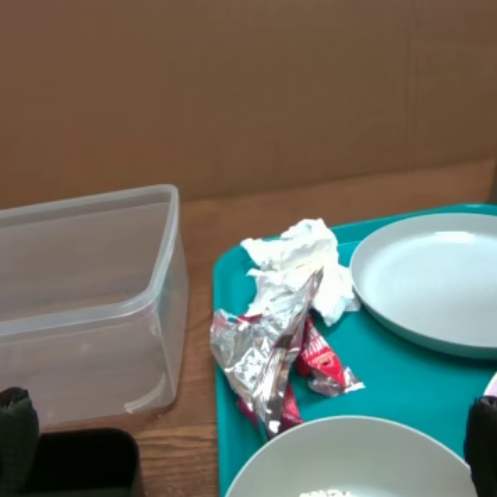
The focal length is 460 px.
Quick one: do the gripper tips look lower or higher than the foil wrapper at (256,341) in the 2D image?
lower
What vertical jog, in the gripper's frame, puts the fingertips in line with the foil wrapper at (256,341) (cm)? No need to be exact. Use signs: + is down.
11
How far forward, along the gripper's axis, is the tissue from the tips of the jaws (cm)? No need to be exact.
26
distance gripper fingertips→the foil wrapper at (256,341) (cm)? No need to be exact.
20
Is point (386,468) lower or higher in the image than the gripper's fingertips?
lower
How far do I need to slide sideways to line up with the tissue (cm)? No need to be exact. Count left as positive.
-3
